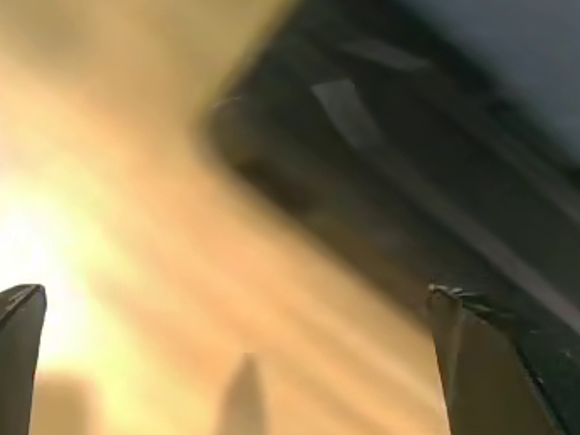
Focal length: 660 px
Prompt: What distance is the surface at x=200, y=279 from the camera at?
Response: 213 mm

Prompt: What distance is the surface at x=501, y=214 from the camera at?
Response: 225 mm

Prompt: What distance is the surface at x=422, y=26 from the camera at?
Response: 232 mm

